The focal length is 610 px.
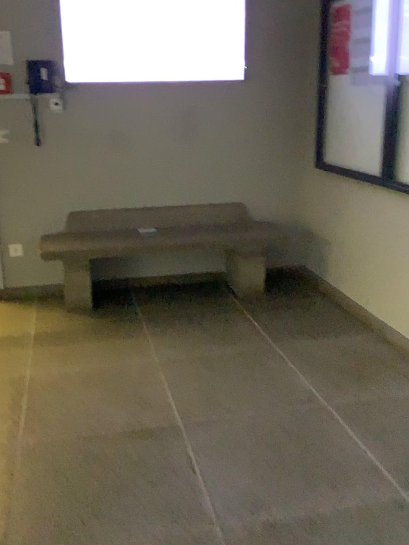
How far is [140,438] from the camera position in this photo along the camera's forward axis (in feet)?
8.56

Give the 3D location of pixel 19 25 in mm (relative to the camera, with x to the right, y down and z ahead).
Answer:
(-1213, -1621, 3911)

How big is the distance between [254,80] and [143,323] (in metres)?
1.93

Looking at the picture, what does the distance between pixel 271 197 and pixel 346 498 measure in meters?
2.79

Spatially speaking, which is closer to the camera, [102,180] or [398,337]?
[398,337]

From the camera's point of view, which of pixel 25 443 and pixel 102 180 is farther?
pixel 102 180

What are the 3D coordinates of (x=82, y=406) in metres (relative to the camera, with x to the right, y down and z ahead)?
(-0.57, 0.63, 2.87)

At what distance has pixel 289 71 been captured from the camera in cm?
440

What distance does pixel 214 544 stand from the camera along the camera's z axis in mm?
1997

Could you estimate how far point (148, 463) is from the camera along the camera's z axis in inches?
95.6

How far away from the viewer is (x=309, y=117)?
176 inches

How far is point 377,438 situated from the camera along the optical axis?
8.47 ft

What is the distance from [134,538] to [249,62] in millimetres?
3331

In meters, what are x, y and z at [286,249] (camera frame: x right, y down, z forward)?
(0.63, -0.18, 4.74)

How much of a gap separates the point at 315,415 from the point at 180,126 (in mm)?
2398

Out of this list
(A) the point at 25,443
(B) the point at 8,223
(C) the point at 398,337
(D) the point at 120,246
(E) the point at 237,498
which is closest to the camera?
(E) the point at 237,498

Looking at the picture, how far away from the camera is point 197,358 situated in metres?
3.38

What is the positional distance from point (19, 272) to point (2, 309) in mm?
357

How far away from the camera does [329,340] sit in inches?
142

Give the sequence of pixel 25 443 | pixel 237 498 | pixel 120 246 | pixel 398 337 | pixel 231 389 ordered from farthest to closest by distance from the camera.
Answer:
pixel 120 246 → pixel 398 337 → pixel 231 389 → pixel 25 443 → pixel 237 498

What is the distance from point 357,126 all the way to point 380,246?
0.76 meters

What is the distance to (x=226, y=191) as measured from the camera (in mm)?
4549

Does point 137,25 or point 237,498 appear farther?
point 137,25
